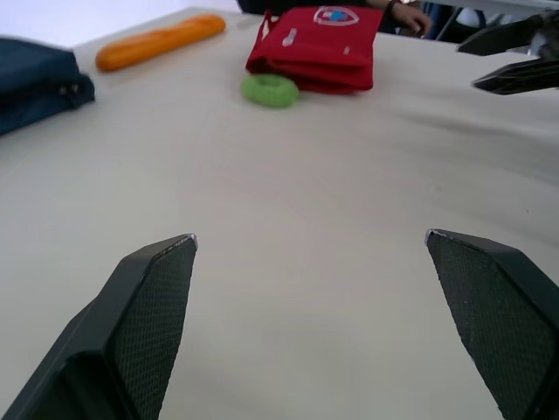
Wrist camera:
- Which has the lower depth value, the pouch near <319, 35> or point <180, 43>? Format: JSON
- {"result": "pouch near <319, 35>"}
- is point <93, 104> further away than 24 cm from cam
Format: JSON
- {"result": true}
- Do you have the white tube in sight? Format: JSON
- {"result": false}
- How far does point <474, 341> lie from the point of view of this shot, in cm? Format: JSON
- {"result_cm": 7.8}
